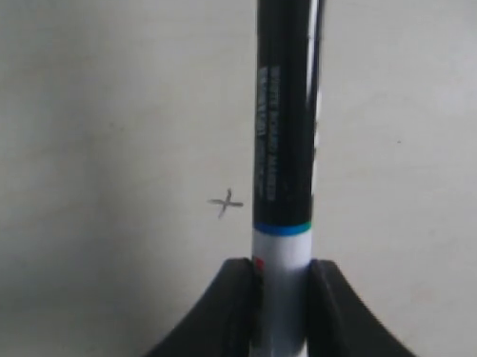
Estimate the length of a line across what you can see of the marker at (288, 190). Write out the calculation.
Actual size: about 1.4 cm
Opposite edges: (253, 190), (312, 191)
Size in pixels = sqrt((312 - 253)^2 + (191 - 190)^2) = 59 px
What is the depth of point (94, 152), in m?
0.124
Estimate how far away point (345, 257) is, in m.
0.153
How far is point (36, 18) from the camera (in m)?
0.114
